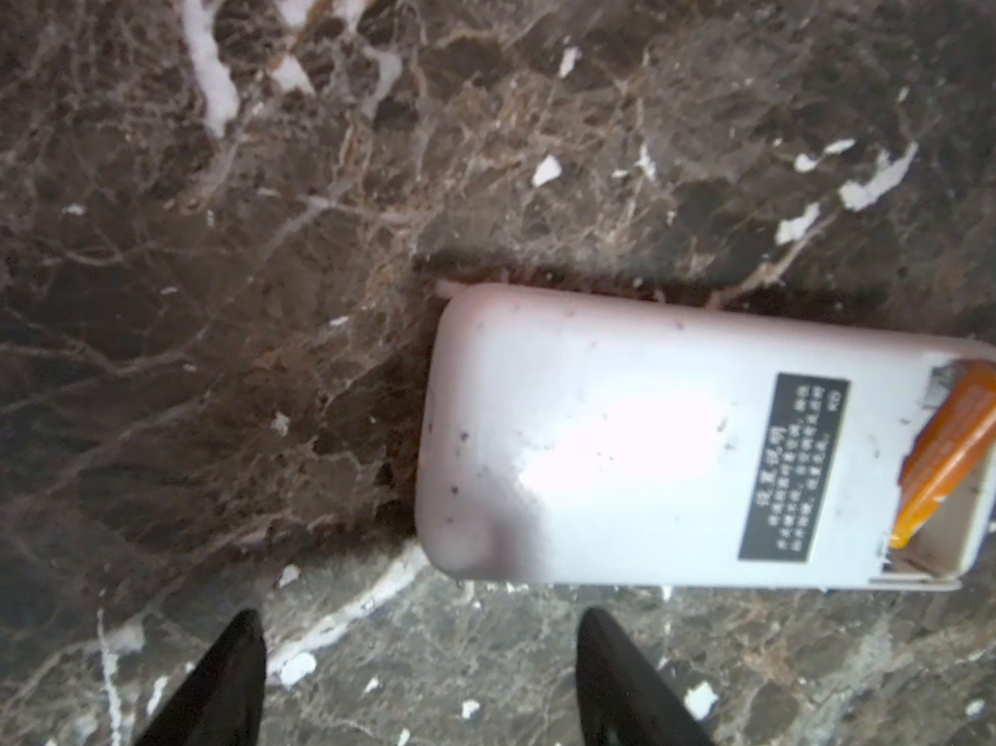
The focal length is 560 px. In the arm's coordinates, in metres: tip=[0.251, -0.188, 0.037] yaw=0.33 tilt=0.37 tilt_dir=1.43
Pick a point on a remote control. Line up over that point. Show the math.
Remote control: pixel (629, 443)
Where the gripper would land: (389, 554)
Offset right in the image ≈ 0.043 m
Offset up in the image ≈ 0.027 m
Image right, in the arm's axes = (cos(yaw), sin(yaw)) = (cos(0.33), sin(0.33)) = (0.946, 0.324)
Image up, in the arm's axes = (-sin(yaw), cos(yaw)) = (-0.324, 0.946)
Move = offset right × image right + offset up × image up = 0.043 × (0.946, 0.324) + 0.027 × (-0.324, 0.946) = (0.032, 0.039) m
Goal = tip + move = (0.251, -0.188) + (0.032, 0.039) = (0.283, -0.149) m
Length of the move = √(0.032² + 0.039²) = 0.050 m
Lined up to begin with (within 0.02 m)? 0.050 ≥ 0.02, so no
